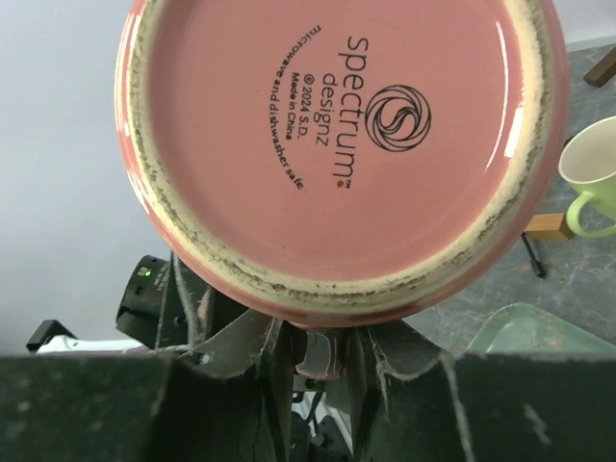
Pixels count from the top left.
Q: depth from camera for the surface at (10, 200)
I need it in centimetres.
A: It's roughly 65.3 cm from the lens.
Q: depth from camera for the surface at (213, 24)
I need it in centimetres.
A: It's roughly 7.4 cm from the lens.
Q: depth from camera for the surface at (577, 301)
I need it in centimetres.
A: It's roughly 43.2 cm from the lens.
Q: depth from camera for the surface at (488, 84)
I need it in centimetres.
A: It's roughly 7.2 cm from the lens.
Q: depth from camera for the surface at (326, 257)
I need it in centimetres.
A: It's roughly 7.6 cm from the lens.
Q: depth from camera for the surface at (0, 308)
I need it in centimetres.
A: It's roughly 69.1 cm from the lens.
